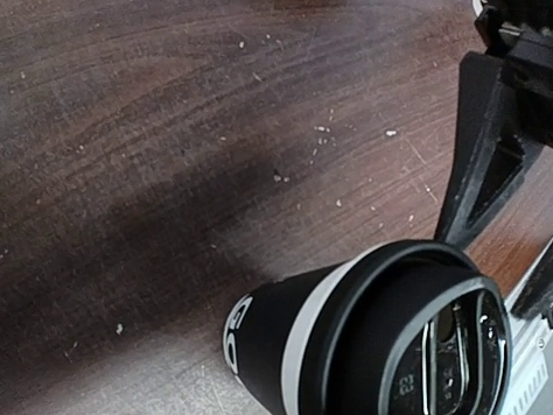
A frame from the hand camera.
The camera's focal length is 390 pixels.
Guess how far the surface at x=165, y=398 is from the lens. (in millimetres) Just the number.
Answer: 179
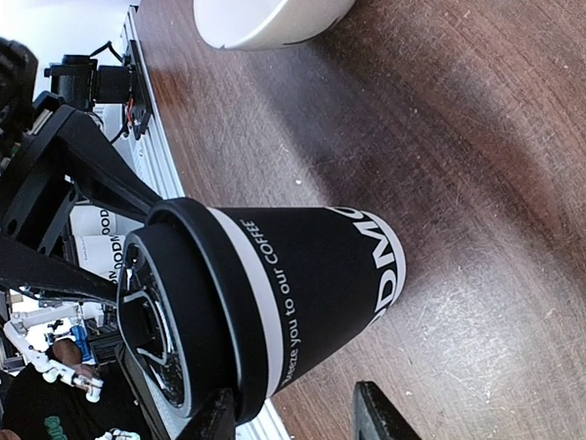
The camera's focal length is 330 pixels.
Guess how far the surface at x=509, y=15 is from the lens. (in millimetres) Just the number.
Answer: 105
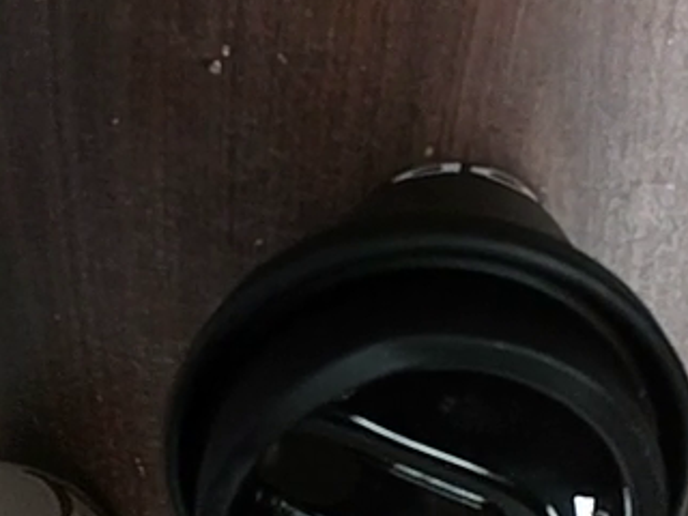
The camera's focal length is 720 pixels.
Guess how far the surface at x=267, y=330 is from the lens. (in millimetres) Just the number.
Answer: 104
